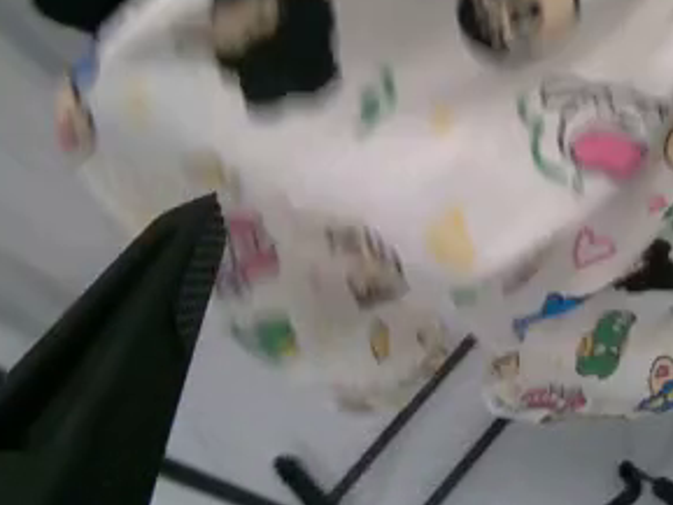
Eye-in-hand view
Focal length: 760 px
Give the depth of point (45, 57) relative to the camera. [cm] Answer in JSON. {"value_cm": 138.7}
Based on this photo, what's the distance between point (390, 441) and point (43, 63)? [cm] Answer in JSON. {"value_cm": 88.5}
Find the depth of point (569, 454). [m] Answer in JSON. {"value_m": 1.115}
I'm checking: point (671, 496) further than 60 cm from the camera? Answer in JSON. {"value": true}
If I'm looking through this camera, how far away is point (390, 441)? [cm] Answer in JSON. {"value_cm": 127.9}
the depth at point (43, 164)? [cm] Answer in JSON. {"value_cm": 148.8}
